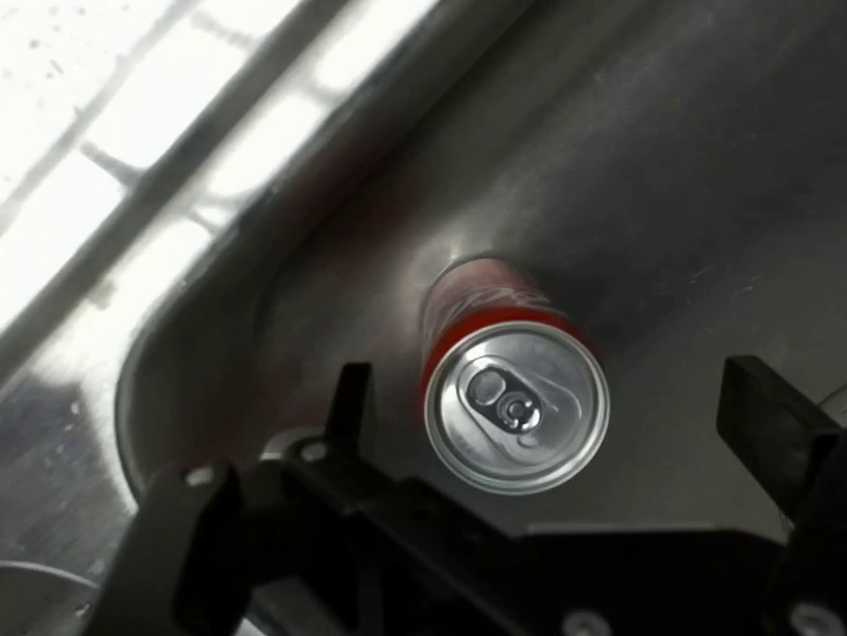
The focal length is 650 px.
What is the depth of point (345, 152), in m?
0.181
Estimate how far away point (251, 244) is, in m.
0.172
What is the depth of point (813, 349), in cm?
29.7
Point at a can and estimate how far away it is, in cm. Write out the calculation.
Location: (515, 385)
Edges: (421, 377), (603, 374)
Span in pixels = sqrt((603 - 421)**2 + (377 - 374)**2) = 182 px
Actual span ~ 5.3 cm
Distance = focal length * actual span / span in pixels = 650 * 5.3 / 182 = 18.9 cm
